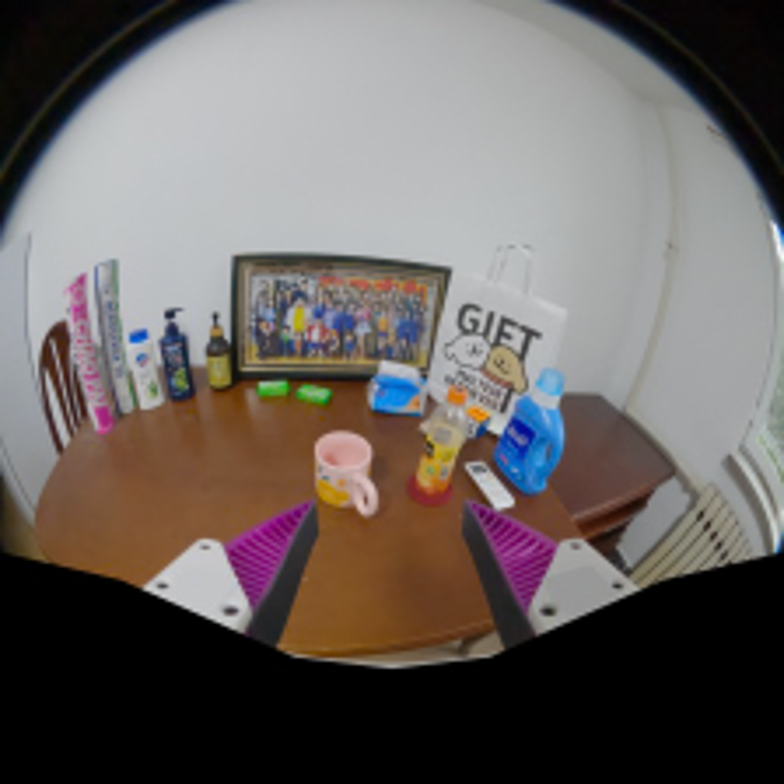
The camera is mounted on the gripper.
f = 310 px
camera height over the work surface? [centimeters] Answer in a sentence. It's 42.4 cm up.
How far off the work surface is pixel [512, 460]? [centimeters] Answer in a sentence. It's 4.6 cm up.
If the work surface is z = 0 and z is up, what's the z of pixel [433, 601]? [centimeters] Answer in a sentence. It's 0.0 cm up.
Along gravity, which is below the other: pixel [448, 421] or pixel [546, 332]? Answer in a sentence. It's pixel [448, 421].
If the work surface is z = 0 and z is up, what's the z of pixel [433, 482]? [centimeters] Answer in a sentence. Its height is 4.5 cm.
